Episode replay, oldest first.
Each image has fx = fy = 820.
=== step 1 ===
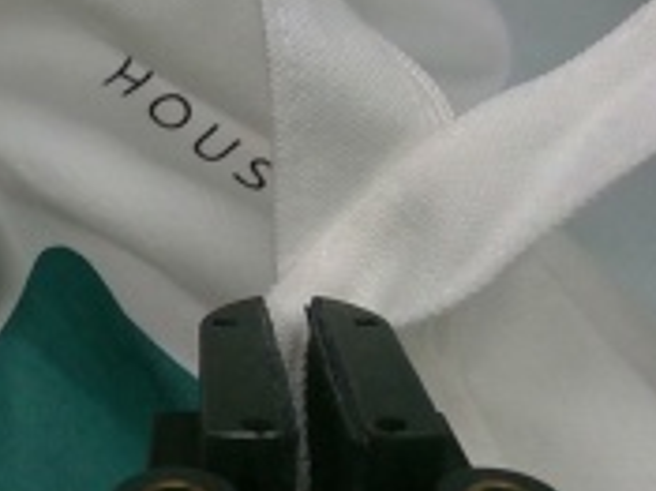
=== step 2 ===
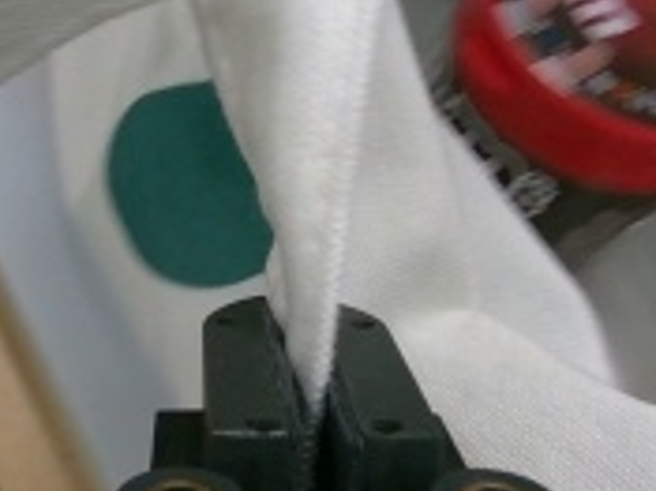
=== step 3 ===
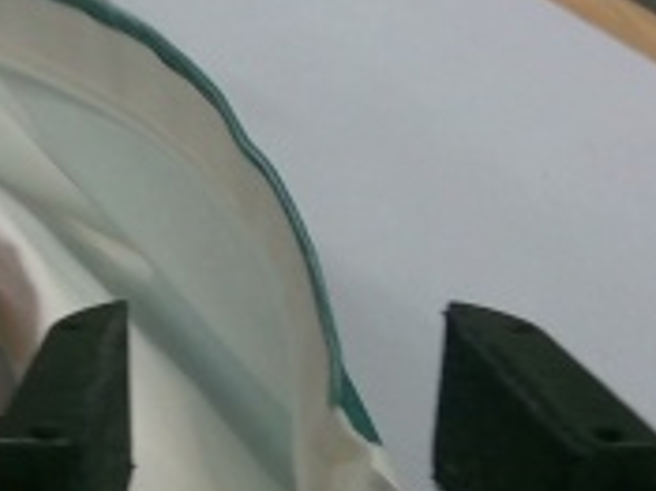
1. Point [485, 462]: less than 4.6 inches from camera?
yep
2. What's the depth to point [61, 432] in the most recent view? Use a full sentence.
Point [61, 432] in the most recent view sits 2.8 inches from the camera.
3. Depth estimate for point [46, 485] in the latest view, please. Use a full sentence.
Point [46, 485] in the latest view is at a depth of 2.7 inches.
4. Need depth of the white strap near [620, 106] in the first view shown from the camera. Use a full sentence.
Measured from the camera, the white strap near [620, 106] in the first view shown is 4.2 inches away.
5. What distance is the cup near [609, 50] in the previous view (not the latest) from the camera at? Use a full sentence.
The distance between the camera and the cup near [609, 50] in the previous view (not the latest) comes out to 6.6 inches.
